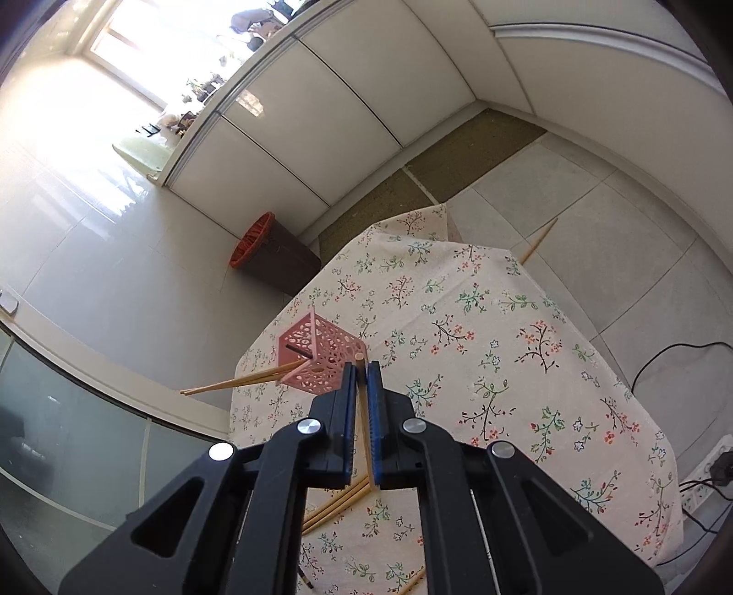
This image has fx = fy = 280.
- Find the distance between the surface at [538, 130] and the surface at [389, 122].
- 0.575 metres
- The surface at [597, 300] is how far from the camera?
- 0.412 metres
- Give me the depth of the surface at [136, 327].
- 0.592 metres
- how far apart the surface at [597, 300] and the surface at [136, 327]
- 1.104 metres
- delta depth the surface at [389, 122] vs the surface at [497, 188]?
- 0.227 metres
